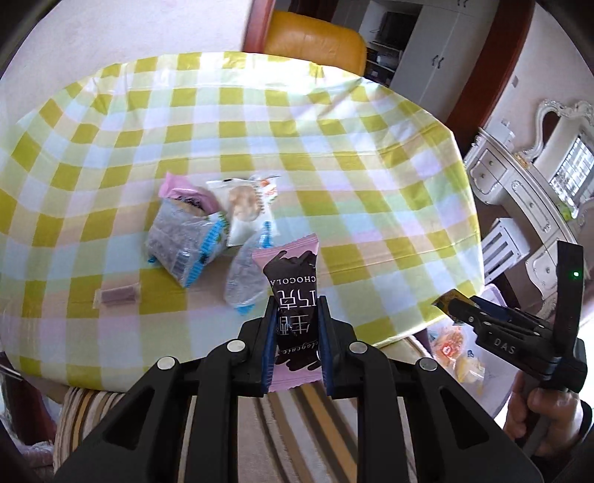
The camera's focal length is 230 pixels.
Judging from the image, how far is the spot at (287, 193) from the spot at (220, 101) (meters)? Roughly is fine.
That's roughly 0.30 meters.
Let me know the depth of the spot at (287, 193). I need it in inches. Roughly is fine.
It's roughly 14 inches from the lens.
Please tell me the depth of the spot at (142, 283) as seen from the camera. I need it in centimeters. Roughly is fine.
The spot at (142, 283) sits about 21 centimeters away.
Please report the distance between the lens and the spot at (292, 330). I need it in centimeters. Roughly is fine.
11 centimeters, roughly.
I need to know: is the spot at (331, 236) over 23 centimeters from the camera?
yes
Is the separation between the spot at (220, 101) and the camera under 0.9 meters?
yes
